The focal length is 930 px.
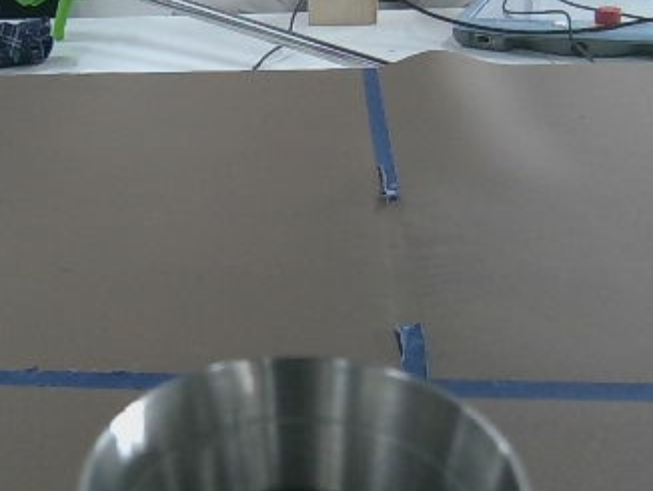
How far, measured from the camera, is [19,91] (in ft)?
2.117

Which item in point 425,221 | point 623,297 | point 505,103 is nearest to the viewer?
point 623,297

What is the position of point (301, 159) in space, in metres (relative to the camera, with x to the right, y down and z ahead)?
(-0.014, -0.048, 0.516)

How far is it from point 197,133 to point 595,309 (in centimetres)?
27.4

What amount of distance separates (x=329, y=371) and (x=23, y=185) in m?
0.402

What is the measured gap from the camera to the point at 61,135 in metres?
0.559

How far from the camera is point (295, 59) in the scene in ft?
3.651

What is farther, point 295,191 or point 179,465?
point 295,191

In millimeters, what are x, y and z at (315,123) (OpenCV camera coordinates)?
(-7, -75, 572)

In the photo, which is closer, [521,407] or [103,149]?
[521,407]

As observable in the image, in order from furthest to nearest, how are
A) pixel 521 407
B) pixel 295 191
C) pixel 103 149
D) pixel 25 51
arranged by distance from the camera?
pixel 25 51, pixel 103 149, pixel 295 191, pixel 521 407

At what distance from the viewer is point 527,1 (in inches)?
47.92

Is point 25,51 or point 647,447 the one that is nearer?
point 647,447

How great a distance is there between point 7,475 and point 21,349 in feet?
0.238

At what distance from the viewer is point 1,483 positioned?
27.3 cm

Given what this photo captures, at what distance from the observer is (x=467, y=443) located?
11.3cm

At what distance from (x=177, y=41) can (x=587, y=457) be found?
101.9 cm

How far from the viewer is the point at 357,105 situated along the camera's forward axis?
0.605 m

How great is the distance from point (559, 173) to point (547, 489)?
24.8cm

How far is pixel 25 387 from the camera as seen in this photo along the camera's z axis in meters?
0.318

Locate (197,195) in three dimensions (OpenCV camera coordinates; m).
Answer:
(-0.066, -0.025, 0.470)

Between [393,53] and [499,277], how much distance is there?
779 millimetres

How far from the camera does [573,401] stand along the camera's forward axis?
0.315 m
